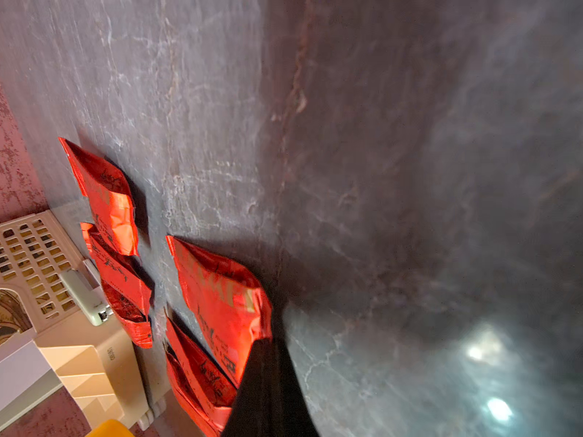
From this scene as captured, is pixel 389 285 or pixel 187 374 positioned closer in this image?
pixel 389 285

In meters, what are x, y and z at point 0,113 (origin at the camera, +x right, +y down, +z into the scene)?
(-0.489, -0.164, 0.360)

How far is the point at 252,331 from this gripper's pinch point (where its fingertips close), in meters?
0.014

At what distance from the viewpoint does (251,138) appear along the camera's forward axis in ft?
0.284

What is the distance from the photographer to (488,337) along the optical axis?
0.066 meters

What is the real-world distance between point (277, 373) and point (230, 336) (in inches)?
1.89

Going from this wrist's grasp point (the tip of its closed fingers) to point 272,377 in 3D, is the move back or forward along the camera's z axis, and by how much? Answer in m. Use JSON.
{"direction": "back", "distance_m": 0.021}

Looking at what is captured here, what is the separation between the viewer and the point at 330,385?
112mm

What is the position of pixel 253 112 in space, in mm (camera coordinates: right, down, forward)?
(-13, -34, 82)

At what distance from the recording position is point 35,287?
0.341 m

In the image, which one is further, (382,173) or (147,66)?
(147,66)

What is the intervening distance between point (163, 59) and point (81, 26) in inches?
3.24

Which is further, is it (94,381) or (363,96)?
(94,381)

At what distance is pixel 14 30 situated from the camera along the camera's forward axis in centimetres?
19.9

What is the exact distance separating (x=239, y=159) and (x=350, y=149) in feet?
0.145

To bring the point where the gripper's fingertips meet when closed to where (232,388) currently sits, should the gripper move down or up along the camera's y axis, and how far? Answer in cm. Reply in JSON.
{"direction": "down", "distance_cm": 6.4}

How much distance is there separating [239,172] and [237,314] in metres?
0.058

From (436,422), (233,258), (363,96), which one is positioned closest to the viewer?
(363,96)

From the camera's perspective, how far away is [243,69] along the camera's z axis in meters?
0.078

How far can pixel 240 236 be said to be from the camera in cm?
11.1

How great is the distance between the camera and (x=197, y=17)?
8.0cm

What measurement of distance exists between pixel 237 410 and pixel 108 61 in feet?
0.539

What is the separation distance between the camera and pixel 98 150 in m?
0.177

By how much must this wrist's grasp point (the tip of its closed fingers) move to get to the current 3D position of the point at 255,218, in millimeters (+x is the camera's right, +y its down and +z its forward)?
(-6, -49, 5)

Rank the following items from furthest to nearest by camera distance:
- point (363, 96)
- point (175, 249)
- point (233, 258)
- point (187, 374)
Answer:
point (187, 374) → point (175, 249) → point (233, 258) → point (363, 96)

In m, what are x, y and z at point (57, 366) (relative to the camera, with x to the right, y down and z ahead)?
(-0.348, 0.205, 0.333)

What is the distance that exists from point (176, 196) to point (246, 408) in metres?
0.105
